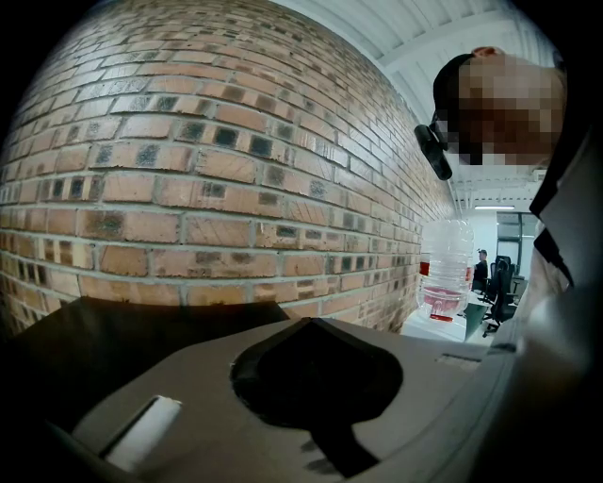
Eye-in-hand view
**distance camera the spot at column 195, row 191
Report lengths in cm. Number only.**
20.2

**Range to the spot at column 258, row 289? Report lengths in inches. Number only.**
10.7

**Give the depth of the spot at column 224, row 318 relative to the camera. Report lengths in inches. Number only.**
7.7

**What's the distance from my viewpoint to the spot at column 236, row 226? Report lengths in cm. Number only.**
24.5

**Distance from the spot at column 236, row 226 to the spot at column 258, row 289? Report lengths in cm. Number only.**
13.1

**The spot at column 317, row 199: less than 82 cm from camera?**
Yes.

